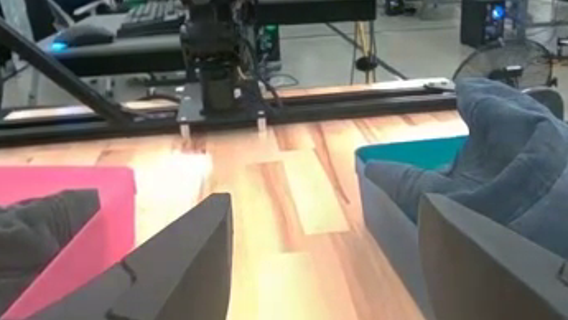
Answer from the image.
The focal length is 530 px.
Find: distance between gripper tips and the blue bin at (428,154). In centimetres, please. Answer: Roughly 39.9cm.
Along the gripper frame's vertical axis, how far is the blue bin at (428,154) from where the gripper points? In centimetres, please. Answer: Down: 14.1cm.
